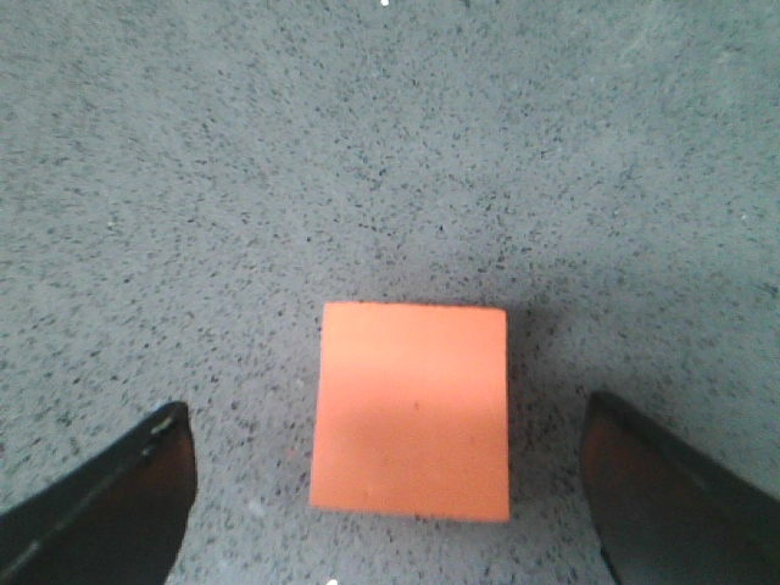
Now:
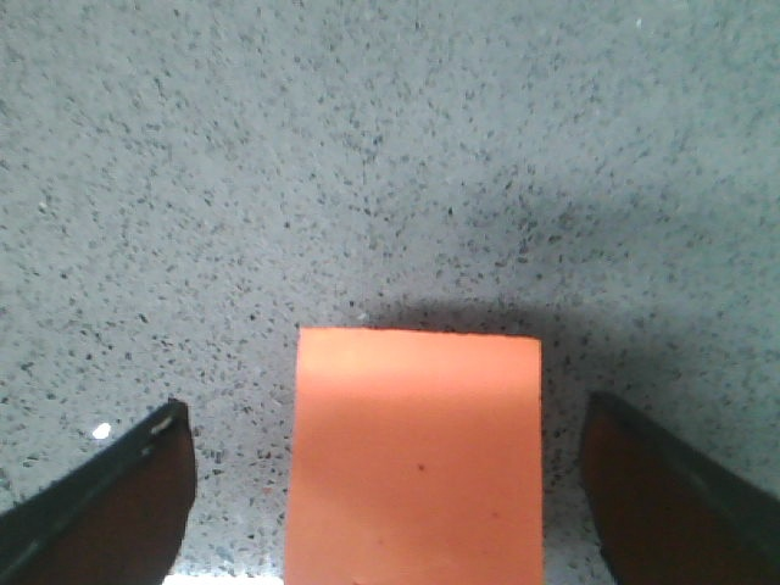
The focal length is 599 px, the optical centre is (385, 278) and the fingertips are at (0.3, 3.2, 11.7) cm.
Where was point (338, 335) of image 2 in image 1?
[353, 308]
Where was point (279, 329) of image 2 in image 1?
[302, 323]
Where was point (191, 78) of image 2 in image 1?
[232, 124]
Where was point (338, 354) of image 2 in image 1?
[353, 321]
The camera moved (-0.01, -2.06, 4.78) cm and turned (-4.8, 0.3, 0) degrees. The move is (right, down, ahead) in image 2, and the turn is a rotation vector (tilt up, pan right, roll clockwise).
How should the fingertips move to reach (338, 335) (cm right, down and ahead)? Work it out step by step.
Match in image 1: (353, 308)
Lens distortion: small
Corrected for the turn = (353, 308) rotated by (4.8, -0.3, 0) degrees = (350, 258)
Disparity in y = 258 − 335 = -77 px
Pixels from centre = 258 − 278 = -20 px
Depth = (focal length × move down − pixels from centre × move ahead) ÷ disparity = (599 × (-2.06) − (-20) × 4.78) ÷ (-77) = (-1233.94 − (-95.6)) ÷ (-77) = -1138.34 ÷ (-77) = 14.8 cm
Right of the camera = (x − centre x) × depth ÷ focal length = (338 − 385) × 14.8 ÷ 599 = -1.2 cm
Down from the camera = (y − centre y) × depth ÷ focal length = (335 − 278) × 14.8 ÷ 599 = 1.4 cm
Offset = (right, down, depth) − fingertips = (-1.2, 1.4, 14.8) − (0.3, 3.2, 11.7) = (-1.5, -1.8, 3.1) cm
Between the fingers? no
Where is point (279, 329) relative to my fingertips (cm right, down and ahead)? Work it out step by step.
Match in image 1: (302, 323)
Lens distortion: small
Corrected for the turn = (302, 323) rotated by (4.8, -0.3, 0) degrees = (299, 273)
Disparity in y = 273 − 329 = -56 px
Pixels from centre = 273 − 278 = -5 px
Depth = (focal length × move down − pixels from centre × move ahead) ÷ disparity = (599 × (-2.06) − (-5) × 4.78) ÷ (-56) = (-1233.94 − (-23.9)) ÷ (-56) = -1210.04 ÷ (-56) = 21.6 cm
Right of the camera = (x − centre x) × depth ÷ focal length = (279 − 385) × 21.6 ÷ 599 = -3.8 cm
Down from the camera = (y − centre y) × depth ÷ focal length = (329 − 278) × 21.6 ÷ 599 = 1.8 cm
Offset = (right, down, depth) − fingertips = (-3.8, 1.8, 21.6) − (0.3, 3.2, 11.7) = (-4.1, -1.4, 9.9) cm
Between the fingers? no
